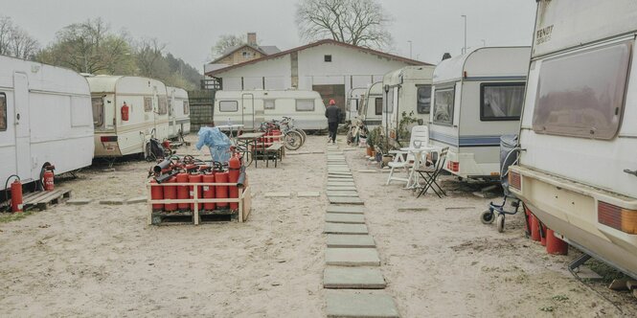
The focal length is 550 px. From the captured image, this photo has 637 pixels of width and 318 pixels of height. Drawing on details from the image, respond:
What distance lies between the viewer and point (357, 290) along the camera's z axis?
4906 mm

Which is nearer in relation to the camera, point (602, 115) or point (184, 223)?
point (602, 115)

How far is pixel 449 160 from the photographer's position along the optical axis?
9.97 m

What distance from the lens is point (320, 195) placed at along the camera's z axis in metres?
10.1

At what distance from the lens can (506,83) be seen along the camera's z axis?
938 cm

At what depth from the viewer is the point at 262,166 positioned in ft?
48.0

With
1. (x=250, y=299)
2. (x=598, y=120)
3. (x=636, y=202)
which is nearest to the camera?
(x=636, y=202)

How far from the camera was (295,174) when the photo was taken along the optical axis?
12953 mm

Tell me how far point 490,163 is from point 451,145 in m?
0.77

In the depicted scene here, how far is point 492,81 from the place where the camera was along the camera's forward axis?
9359mm

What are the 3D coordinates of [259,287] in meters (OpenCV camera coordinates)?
(-0.55, 1.19, 5.05)

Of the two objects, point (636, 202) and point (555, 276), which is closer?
point (636, 202)

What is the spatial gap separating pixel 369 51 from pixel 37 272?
26550 mm

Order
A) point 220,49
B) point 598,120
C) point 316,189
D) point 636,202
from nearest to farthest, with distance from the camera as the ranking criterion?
1. point 636,202
2. point 598,120
3. point 316,189
4. point 220,49

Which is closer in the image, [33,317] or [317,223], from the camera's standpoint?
[33,317]

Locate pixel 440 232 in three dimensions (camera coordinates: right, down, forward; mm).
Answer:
(1587, 956, 7156)

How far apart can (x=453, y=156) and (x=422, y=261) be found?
424 cm

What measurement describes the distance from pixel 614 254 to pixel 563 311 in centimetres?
65

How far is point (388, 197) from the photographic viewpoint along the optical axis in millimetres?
9781

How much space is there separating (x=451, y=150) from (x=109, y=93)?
8907 millimetres

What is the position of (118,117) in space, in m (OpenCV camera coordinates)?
(-5.12, -1.06, 14.02)

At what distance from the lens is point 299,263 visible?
5797 millimetres

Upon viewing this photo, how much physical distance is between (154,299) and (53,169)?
673cm
